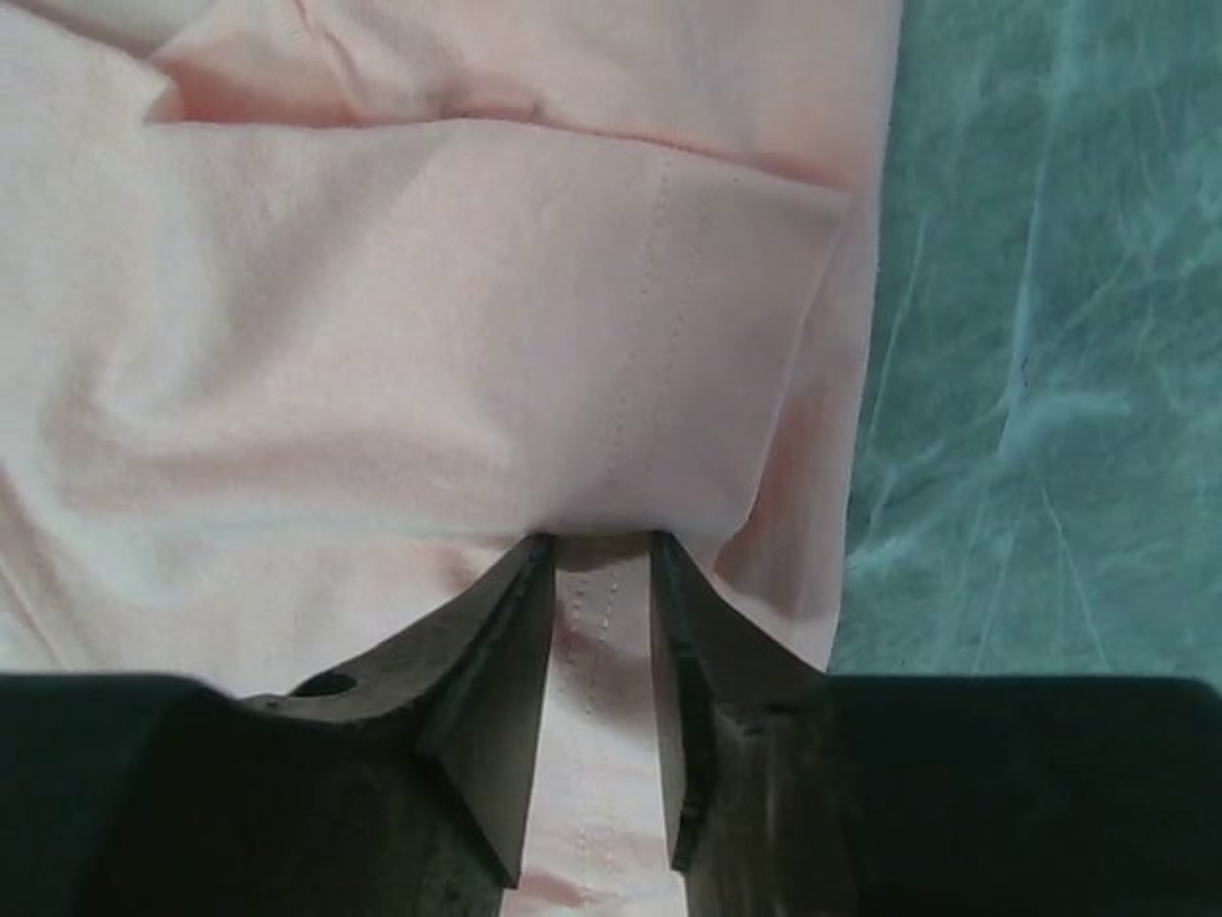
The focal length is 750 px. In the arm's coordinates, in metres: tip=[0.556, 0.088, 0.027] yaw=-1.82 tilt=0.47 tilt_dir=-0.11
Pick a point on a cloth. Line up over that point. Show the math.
Cloth: at (388, 287)
Where the gripper would land: (599, 547)
Offset right in the picture ≈ -0.036 m
Offset up in the picture ≈ 0.052 m
Picture right, in the arm's axes = (cos(yaw), sin(yaw)) = (cos(-1.82), sin(-1.82)) = (-0.247, -0.969)
Picture up, in the arm's axes = (-sin(yaw), cos(yaw)) = (0.969, -0.247)
Move = offset right × picture right + offset up × picture up = -0.036 × (-0.247, -0.969) + 0.052 × (0.969, -0.247) = (0.059, 0.022) m
Goal = tip + move = (0.556, 0.088) + (0.059, 0.022) = (0.615, 0.110) m
Length of the move = √(0.059² + 0.022²) = 0.063 m
Lined up already (within 0.02 m)? 0.063 ≥ 0.02, so no
